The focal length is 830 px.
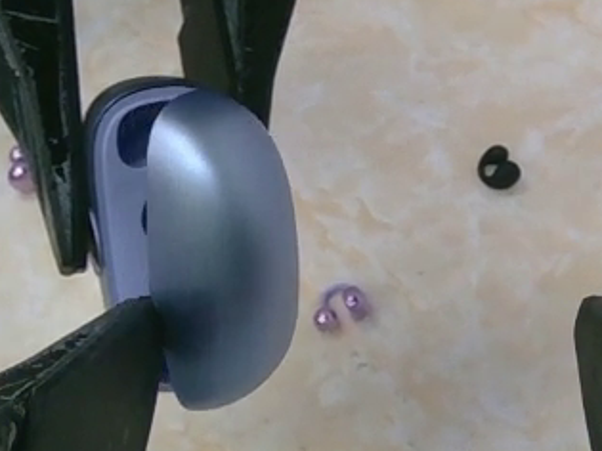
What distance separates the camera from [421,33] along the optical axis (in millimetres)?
529

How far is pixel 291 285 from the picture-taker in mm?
154

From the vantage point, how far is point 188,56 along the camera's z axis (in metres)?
0.194

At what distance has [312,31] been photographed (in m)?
0.535

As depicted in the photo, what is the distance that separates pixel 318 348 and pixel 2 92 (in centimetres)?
27.9

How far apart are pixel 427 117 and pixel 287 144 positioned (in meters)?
0.086

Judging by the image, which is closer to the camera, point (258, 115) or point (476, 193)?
point (258, 115)

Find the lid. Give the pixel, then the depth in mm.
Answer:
(222, 239), 143 mm

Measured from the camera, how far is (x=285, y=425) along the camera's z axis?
0.414 meters

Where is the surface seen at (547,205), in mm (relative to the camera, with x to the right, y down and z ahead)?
(142, -12, 464)

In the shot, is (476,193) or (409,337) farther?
(476,193)

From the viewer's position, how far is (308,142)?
49.4 cm

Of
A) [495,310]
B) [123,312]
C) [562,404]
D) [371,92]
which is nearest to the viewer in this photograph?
[123,312]

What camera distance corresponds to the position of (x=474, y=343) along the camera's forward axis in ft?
1.403

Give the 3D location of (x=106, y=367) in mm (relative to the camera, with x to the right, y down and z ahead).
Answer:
(-27, 20, 121)

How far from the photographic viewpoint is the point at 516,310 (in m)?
0.434

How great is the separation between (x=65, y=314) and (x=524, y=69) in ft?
1.008

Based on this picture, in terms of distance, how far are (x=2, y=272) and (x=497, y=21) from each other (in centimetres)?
33.6
